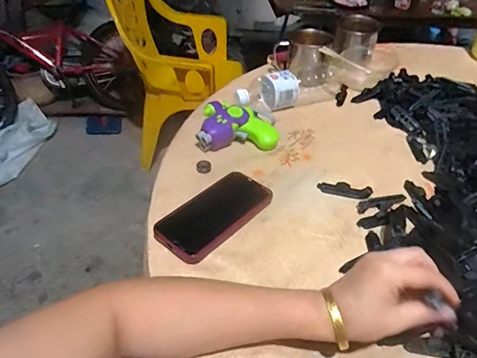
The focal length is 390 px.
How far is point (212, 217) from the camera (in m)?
0.508
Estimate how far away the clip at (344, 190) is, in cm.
56.9
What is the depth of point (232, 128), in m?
0.616
